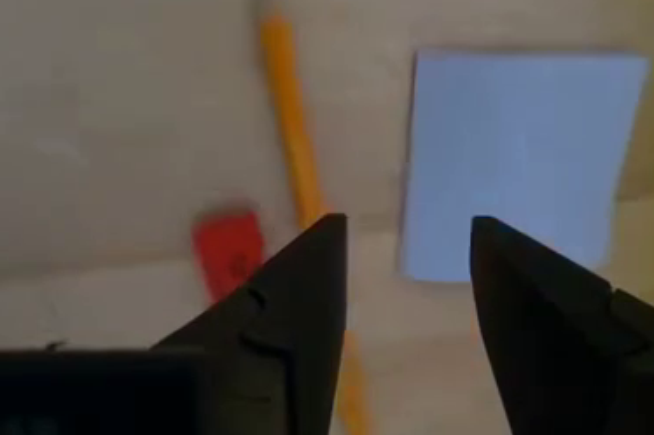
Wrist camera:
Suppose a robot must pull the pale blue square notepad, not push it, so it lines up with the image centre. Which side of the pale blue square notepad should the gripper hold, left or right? Left.
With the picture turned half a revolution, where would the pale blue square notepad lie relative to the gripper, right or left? Left.
